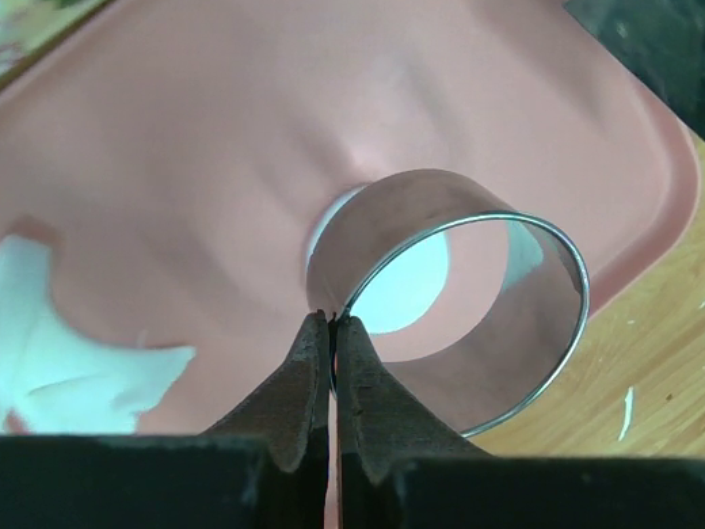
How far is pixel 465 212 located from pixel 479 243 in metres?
0.120

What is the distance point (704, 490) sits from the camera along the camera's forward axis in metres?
0.034

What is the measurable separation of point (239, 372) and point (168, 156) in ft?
0.303

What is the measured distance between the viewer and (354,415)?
8.5 cm

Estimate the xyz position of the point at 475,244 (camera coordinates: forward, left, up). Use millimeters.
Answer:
(257, -53, 9)

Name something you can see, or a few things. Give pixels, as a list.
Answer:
- metal ring cutter [403, 204]

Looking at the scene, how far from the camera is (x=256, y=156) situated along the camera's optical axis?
0.709ft

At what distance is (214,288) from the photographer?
22.8 centimetres

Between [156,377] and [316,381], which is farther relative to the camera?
[156,377]

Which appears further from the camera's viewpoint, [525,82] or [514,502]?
[525,82]

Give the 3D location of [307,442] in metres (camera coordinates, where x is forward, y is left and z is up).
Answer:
(0.073, 0.006, -0.022)

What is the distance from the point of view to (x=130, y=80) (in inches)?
7.67

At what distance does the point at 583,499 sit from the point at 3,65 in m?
0.209

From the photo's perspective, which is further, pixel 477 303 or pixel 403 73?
pixel 477 303

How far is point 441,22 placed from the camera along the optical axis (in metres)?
0.221

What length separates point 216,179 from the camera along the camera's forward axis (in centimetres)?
21.4

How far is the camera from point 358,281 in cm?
13.6

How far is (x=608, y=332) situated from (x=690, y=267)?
2.17 inches
